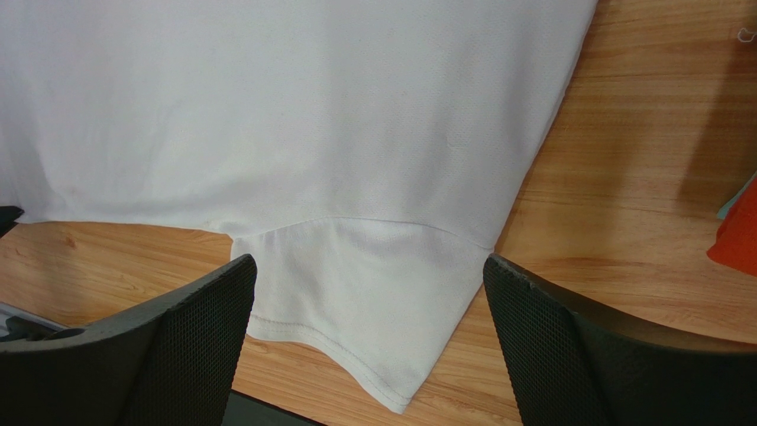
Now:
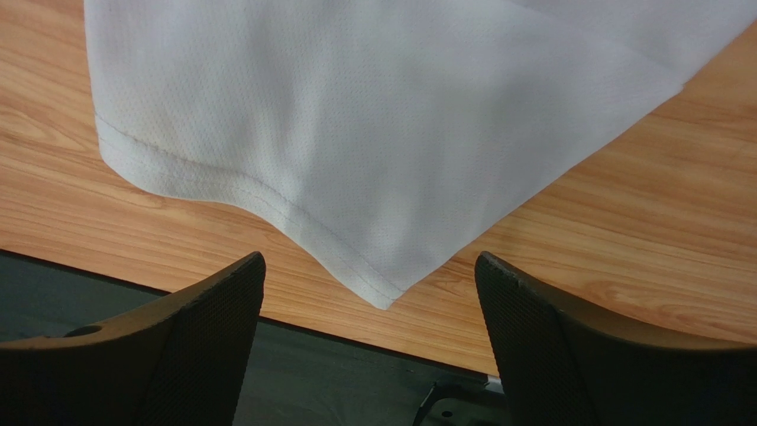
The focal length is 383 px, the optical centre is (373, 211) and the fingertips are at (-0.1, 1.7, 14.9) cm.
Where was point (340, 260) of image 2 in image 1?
[364, 376]
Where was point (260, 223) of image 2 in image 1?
[315, 360]
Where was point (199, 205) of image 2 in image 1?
[283, 349]
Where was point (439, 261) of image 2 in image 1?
[422, 375]
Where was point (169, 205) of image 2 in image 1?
[270, 350]
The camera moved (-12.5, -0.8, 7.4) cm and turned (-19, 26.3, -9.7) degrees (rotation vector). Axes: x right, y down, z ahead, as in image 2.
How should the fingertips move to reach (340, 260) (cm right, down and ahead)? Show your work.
Match in image 1: (364, 376)
Lens distortion: small
Without the rotation = (364, 376) rotated by (19, -26.3, 9.7) degrees = (161, 231)
Disparity in x = 161 - 340 = -179 px
Pixels from centre = 161 - 373 = -212 px
Depth = (focal length × move right - pixels from centre × move ahead) / disparity = (383 × (-12.5) - (-212) × 7.4) / (-179) = (-4787.5 - (-1568.8)) / (-179) = -3218.7 / (-179) = 18.0 cm
Right of the camera = (x - centre x) × depth / focal length = (340 - 373) × 18.0 / 383 = -1.6 cm
Down from the camera = (y - centre y) × depth / focal length = (260 - 211) × 18.0 / 383 = 2.3 cm
Offset = (right, down, depth) - fingertips = (-1.6, 2.3, 18.0) - (-0.1, 1.7, 14.9) = (-1.5, 0.6, 3.1) cm
If I closed now, would that point be between the fingertips? no
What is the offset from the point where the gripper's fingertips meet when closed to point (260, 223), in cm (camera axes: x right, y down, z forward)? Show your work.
Match in image 1: (315, 360)
Lens distortion: small
Without the rotation = (315, 360) rotated by (19, -26.3, 9.7) degrees = (99, 211)
Disparity in x = 99 - 260 = -161 px
Pixels from centre = 99 - 373 = -274 px
Depth = (focal length × move right - pixels from centre × move ahead) / disparity = (383 × (-12.5) - (-274) × 7.4) / (-161) = (-4787.5 - (-2027.6)) / (-161) = -2759.9 / (-161) = 17.1 cm
Right of the camera = (x - centre x) × depth / focal length = (260 - 373) × 17.1 / 383 = -5.0 cm
Down from the camera = (y - centre y) × depth / focal length = (223 - 211) × 17.1 / 383 = 0.5 cm
Offset = (right, down, depth) - fingertips = (-5.0, 0.5, 17.1) - (-0.1, 1.7, 14.9) = (-4.9, -1.2, 2.2) cm
If I closed now, would that point be between the fingertips? no
